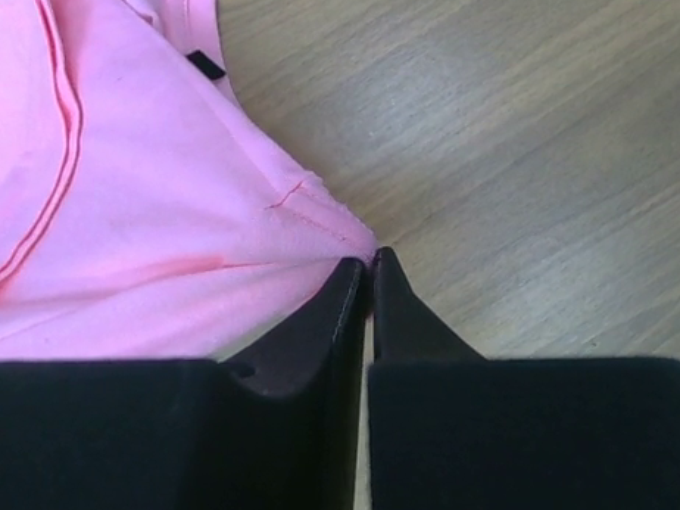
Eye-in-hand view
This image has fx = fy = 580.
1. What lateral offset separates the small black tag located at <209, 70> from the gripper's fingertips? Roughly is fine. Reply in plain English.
The left/right displacement of the small black tag located at <209, 70> relative to the tool tip is 7 cm left.
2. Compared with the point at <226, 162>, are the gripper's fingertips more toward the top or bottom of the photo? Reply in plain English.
The gripper's fingertips are closer to the bottom edge than the point at <226, 162>.
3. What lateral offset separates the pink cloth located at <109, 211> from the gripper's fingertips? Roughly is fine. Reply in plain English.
The left/right displacement of the pink cloth located at <109, 211> relative to the tool tip is 10 cm left.
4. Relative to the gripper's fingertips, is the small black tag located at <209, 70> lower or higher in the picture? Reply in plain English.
The small black tag located at <209, 70> is higher in the picture.
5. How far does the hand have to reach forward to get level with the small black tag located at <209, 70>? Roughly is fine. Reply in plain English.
The fingertips would come level with the small black tag located at <209, 70> after a forward move of 11 cm.
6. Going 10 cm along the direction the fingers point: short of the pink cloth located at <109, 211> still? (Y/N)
N.
